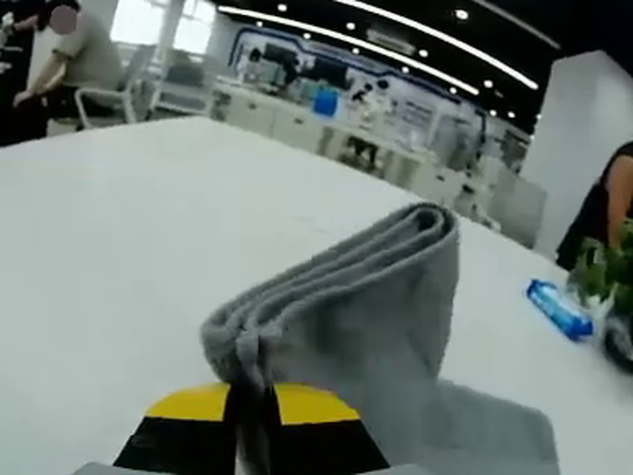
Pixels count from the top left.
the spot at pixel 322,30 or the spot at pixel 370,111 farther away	the spot at pixel 322,30
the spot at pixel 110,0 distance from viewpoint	2.55 m
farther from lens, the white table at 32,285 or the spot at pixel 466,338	the spot at pixel 466,338
